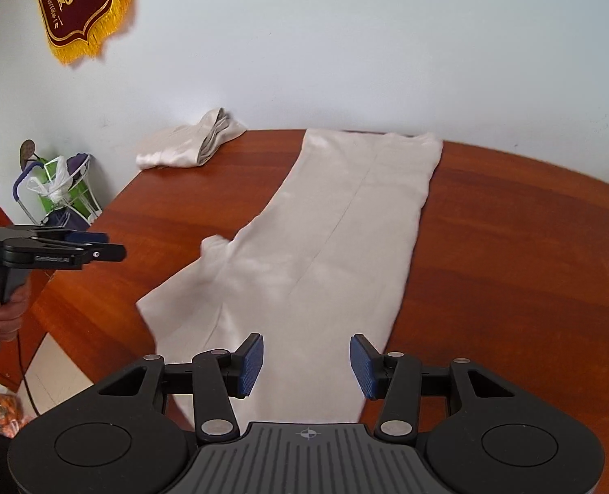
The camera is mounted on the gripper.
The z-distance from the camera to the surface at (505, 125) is 19.5 in.
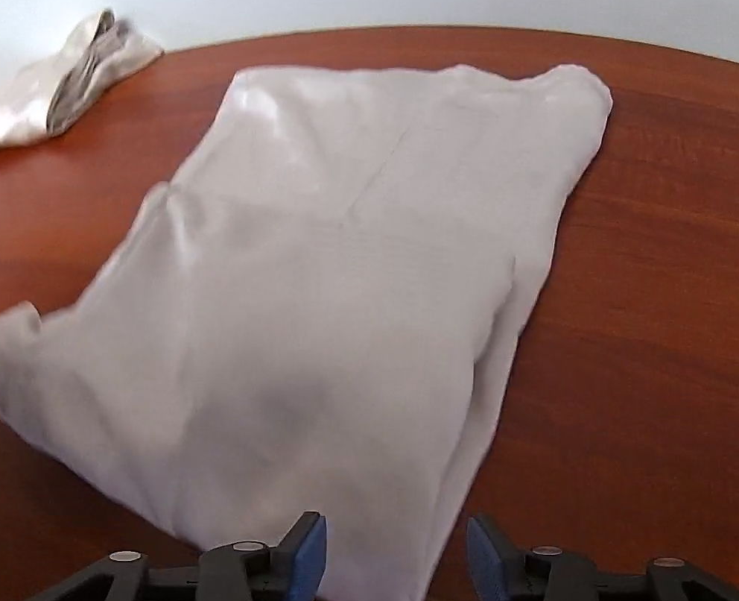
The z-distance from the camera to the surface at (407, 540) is 7.3 in.
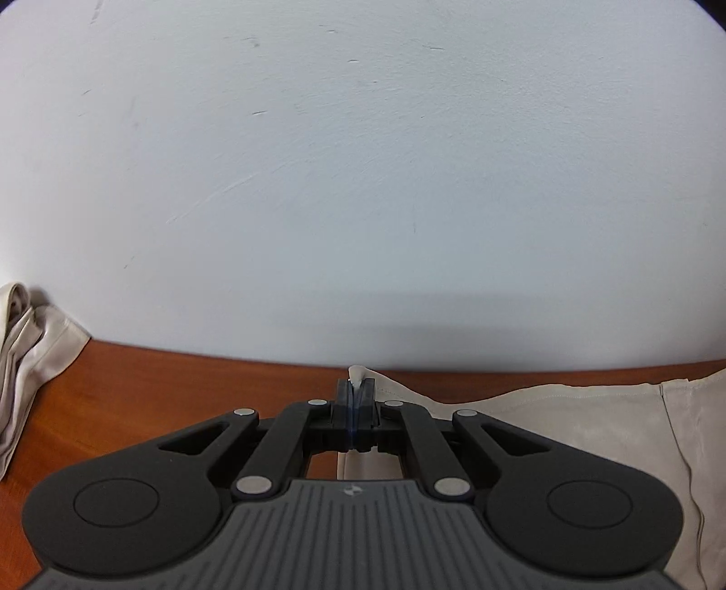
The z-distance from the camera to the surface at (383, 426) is 3.9 in.
